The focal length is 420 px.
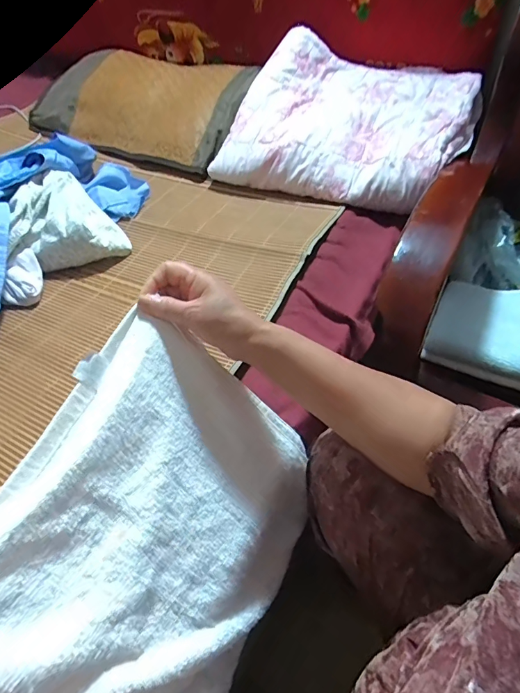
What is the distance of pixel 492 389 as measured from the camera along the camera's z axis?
0.651 m

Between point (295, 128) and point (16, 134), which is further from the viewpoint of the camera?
point (16, 134)

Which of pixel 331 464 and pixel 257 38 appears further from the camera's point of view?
pixel 257 38

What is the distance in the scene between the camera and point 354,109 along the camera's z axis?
0.813 meters

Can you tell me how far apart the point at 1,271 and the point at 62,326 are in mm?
125

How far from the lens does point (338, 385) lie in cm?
40.2

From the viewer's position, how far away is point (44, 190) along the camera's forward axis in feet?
2.431

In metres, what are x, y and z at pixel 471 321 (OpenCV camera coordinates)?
(0.329, -0.039, 0.655)

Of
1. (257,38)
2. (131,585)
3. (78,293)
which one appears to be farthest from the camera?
(257,38)

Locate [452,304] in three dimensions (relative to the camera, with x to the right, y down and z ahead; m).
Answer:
(0.308, -0.067, 0.674)

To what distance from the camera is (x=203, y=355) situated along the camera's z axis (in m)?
0.445

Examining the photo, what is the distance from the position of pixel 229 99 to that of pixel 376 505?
0.885 m

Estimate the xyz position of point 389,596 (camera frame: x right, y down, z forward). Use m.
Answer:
(0.133, 0.256, 0.431)

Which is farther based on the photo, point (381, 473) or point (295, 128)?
point (295, 128)

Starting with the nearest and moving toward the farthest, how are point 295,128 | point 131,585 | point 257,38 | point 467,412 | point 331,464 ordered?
1. point 131,585
2. point 467,412
3. point 331,464
4. point 295,128
5. point 257,38

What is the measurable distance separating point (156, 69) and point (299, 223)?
656 millimetres

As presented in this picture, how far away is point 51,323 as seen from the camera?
66.3cm

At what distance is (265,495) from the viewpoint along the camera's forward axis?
1.551 feet

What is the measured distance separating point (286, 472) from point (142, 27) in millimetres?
1208

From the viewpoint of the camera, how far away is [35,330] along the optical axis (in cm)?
65.3

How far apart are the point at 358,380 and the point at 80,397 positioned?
25.5 cm

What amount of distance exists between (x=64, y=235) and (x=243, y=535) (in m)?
0.555

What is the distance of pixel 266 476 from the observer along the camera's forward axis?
0.470m
